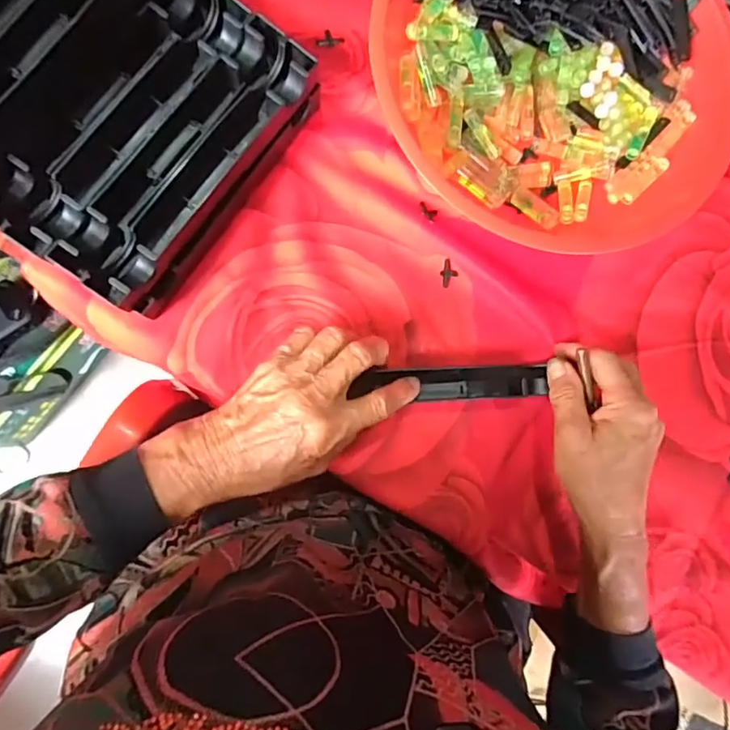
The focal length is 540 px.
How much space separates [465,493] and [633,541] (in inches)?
4.45

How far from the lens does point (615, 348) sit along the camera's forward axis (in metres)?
0.399

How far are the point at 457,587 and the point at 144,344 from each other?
26.6 cm

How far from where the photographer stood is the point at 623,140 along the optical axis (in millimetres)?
382

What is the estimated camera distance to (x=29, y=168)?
0.324 meters

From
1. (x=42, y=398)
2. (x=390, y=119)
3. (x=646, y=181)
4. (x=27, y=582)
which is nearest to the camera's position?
(x=27, y=582)

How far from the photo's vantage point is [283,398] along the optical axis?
31.5 cm

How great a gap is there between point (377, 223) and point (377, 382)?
123mm

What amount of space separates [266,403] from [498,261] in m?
0.202

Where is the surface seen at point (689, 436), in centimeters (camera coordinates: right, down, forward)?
(25.0, 5.5, 40.3)

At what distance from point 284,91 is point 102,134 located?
0.113 metres

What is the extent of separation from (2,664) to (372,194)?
41.1 centimetres

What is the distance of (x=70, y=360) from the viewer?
820 mm

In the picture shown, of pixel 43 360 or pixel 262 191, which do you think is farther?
pixel 43 360

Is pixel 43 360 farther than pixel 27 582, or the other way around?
pixel 43 360

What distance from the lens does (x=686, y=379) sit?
404 millimetres

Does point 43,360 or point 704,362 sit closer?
point 704,362

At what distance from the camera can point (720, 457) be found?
41.0 cm

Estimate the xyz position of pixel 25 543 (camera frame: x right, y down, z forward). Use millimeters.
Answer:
(-169, 89, 290)

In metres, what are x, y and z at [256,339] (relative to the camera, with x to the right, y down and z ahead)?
(-0.074, -0.018, 0.382)

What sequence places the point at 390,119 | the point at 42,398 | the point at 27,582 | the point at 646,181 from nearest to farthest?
the point at 27,582, the point at 390,119, the point at 646,181, the point at 42,398

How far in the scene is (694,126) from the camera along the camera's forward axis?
0.366 m

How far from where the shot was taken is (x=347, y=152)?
39.3 centimetres
